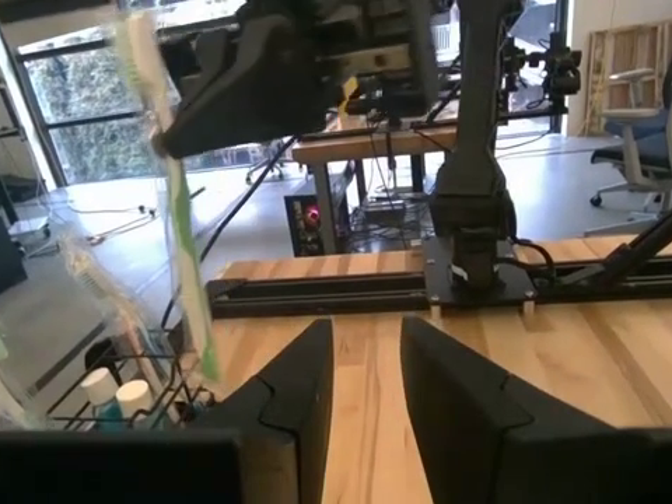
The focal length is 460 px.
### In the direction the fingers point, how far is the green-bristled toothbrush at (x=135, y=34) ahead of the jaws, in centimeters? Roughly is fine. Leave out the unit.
11

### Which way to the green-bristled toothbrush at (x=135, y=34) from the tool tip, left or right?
left

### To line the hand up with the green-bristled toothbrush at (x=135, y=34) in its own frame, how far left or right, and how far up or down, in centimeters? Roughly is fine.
left by 9; up by 8

